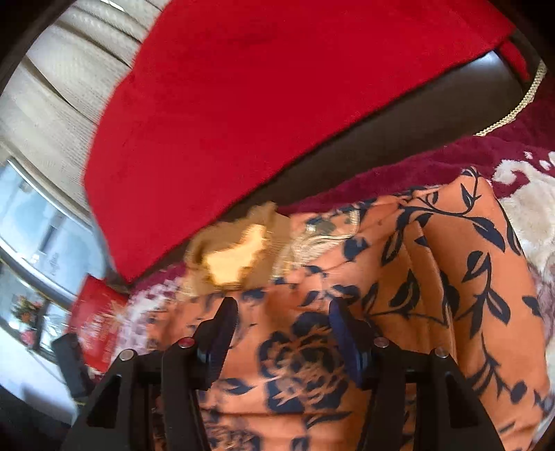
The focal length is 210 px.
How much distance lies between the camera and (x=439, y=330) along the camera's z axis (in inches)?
3.00

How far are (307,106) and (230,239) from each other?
0.679ft

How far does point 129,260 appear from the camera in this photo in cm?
62.2

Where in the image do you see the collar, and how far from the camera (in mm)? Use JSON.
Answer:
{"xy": [236, 256], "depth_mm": 240}

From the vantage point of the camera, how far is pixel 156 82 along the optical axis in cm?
30.7

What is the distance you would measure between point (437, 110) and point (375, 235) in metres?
0.23

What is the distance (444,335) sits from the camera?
73 mm

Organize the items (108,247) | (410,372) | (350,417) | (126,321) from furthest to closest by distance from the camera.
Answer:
(108,247) → (126,321) → (350,417) → (410,372)

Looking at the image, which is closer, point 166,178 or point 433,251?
point 433,251

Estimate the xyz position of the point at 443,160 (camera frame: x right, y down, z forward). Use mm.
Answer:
(180, -91, 170)

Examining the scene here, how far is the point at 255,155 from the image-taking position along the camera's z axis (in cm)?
30.9

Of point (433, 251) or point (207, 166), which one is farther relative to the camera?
point (207, 166)

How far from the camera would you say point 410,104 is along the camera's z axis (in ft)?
0.63

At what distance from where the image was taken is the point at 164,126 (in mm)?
351

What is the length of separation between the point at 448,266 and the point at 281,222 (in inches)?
6.68

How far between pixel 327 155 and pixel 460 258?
0.738ft

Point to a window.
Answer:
(31,222)

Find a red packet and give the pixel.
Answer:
(97, 318)

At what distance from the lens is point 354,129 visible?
0.24m

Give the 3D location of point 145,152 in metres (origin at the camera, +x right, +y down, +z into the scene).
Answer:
(-0.325, -0.218, 0.402)
